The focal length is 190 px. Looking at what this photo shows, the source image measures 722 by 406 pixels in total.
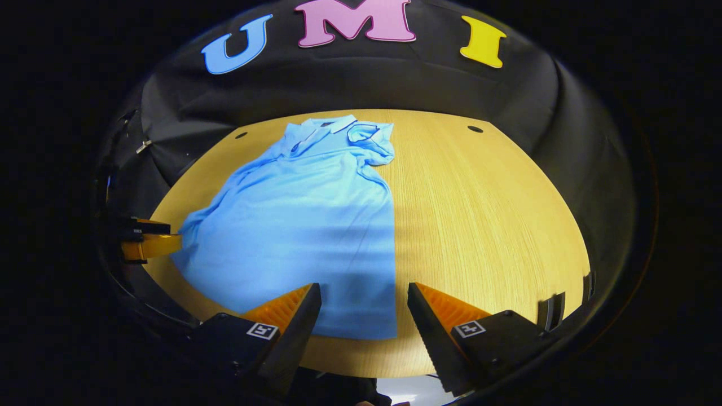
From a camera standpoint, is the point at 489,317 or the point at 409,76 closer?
the point at 489,317

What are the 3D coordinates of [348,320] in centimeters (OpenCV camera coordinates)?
(-1.2, 11.9, 13.9)

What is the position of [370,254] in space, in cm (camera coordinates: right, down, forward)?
(1.0, 5.7, 18.6)

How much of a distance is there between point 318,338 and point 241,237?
17.8 centimetres

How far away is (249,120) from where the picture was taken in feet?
1.91

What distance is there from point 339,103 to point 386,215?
55.4cm

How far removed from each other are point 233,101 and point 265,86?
0.17 metres

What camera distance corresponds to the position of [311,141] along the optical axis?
369 millimetres

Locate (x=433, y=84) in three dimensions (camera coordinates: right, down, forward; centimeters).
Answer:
(23.8, -46.3, 43.5)

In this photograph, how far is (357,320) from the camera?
138 mm

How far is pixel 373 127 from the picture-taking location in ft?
1.19

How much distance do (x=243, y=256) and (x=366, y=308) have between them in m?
0.17

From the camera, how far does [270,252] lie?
0.635ft

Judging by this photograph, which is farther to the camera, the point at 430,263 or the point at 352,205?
the point at 352,205

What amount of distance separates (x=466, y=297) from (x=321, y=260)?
0.16 metres

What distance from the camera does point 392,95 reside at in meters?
0.50

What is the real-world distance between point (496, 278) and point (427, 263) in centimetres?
9.0

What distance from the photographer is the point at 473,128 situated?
428mm

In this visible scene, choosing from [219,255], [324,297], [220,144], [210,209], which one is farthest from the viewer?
[220,144]

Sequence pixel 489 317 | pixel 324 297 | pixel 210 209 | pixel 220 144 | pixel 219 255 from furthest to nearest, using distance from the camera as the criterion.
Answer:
pixel 220 144 → pixel 210 209 → pixel 219 255 → pixel 324 297 → pixel 489 317

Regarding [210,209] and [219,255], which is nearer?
[219,255]

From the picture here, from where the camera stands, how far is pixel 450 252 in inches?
6.98

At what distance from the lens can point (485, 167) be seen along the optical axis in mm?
284
